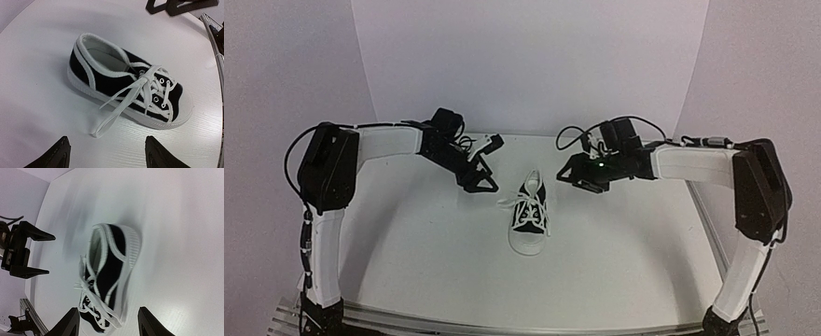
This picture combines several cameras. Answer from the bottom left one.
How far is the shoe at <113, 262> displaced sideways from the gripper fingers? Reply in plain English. The left/right displacement of the shoe at <113, 262> relative to the tool tip is 0.8 centimetres right.
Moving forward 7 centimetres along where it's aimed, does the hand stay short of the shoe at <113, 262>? yes
